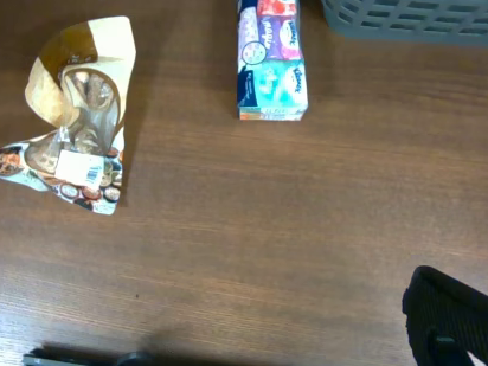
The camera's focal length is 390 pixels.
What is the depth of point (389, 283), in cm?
40.4
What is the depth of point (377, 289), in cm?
40.3
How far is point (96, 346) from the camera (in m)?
0.408
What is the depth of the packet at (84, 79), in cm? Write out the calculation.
Physical span ≈ 19.9 cm
Endpoints: (45, 190), (107, 17)
Span in pixels = √((107 − 45)² + (190 − 17)²) = 184 px
Distance = focal length × physical span / span in pixels = 390 × 19.9 / 184 = 42.2 cm
